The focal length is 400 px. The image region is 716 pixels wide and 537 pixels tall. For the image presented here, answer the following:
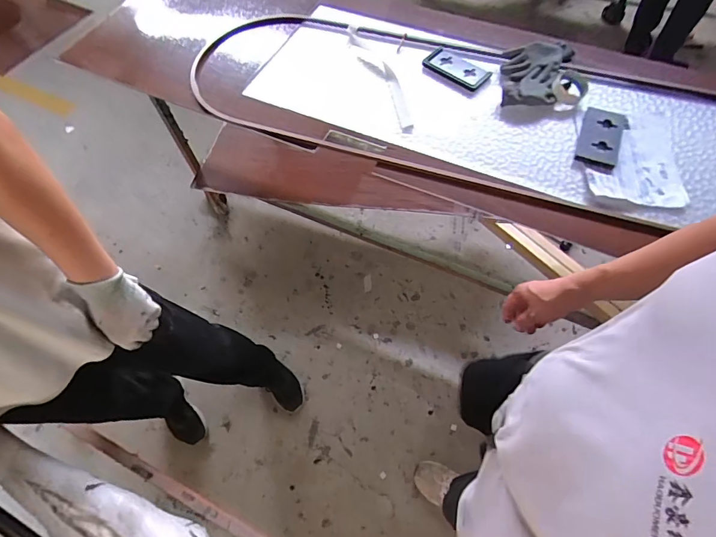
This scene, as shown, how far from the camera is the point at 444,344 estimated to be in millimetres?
1575

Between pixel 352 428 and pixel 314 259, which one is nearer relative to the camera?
pixel 352 428

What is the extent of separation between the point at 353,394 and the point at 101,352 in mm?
964

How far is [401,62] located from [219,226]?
3.714 feet

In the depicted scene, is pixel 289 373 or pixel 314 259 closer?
pixel 289 373

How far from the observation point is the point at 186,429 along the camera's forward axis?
1.44 m

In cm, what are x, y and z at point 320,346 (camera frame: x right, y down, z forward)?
(-15.0, 31.1, 160.4)

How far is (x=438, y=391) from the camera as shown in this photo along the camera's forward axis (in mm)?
1498

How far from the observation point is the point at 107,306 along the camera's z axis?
0.65m

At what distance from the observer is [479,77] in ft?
3.62

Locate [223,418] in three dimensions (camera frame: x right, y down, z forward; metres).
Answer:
(-0.488, 0.547, 1.461)

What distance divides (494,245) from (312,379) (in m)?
0.93

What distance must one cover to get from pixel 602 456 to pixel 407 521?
1.22 m

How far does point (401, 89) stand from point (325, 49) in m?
0.28

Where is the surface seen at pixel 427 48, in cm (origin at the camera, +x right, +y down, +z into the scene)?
(20.2, -64.1, 117.0)

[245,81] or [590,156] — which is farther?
[245,81]

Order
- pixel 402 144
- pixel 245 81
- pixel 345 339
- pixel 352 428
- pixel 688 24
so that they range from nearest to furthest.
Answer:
pixel 402 144 < pixel 245 81 < pixel 352 428 < pixel 345 339 < pixel 688 24

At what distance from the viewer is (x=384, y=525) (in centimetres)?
131.7

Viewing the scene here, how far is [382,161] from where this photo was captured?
976mm

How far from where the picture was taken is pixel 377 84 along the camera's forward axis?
1121mm

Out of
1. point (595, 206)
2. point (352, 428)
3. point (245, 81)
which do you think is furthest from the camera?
point (352, 428)

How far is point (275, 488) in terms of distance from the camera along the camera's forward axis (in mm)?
1377

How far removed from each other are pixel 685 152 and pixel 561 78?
13.64 inches
